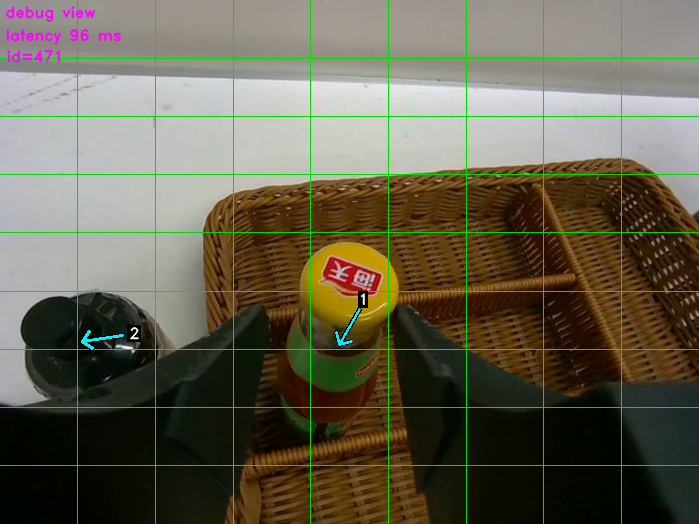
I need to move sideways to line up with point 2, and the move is 4.3 inches to the left.
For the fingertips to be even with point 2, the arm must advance 0.5 inches.
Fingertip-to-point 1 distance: 0.4 inches.
